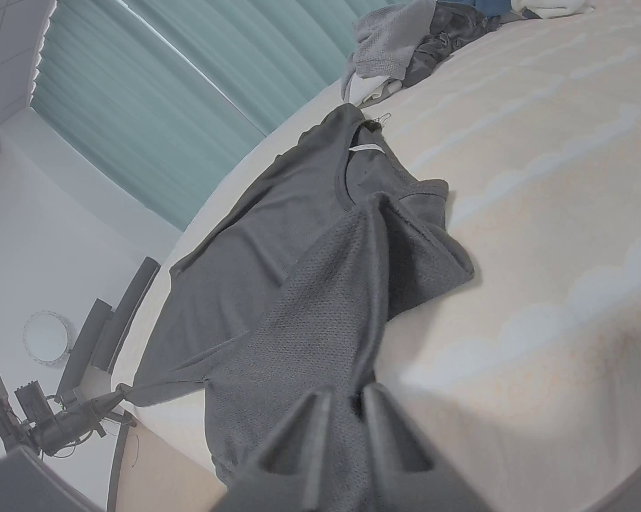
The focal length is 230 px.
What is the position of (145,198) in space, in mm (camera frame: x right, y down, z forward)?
(-1891, -624, 2188)

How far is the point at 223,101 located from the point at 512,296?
198.7 centimetres

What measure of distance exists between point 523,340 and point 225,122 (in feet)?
6.708

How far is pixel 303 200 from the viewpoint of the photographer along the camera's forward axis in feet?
0.895

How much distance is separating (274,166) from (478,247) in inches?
14.33

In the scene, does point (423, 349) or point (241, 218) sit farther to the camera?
point (241, 218)

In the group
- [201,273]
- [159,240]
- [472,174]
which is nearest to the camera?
[472,174]

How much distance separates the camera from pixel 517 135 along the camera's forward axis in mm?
115

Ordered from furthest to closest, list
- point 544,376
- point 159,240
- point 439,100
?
point 159,240
point 439,100
point 544,376

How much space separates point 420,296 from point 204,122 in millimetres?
2096

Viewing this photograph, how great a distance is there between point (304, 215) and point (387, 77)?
0.829 ft

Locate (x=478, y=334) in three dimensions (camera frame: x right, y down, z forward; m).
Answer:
(0.062, 0.031, 0.078)

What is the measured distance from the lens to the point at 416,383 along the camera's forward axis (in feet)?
0.276

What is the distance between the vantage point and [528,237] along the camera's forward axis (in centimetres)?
8.1

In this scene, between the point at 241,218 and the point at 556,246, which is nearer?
the point at 556,246

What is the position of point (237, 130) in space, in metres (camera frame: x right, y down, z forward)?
(-0.657, -0.971, 1.666)

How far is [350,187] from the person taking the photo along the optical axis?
21.3cm

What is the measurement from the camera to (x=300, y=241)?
8.64 inches

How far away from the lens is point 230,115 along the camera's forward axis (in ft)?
5.140

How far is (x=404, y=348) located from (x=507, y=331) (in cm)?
4.5

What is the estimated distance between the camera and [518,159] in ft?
0.346

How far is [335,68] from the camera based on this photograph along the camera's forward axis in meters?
1.260

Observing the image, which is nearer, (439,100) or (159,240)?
(439,100)
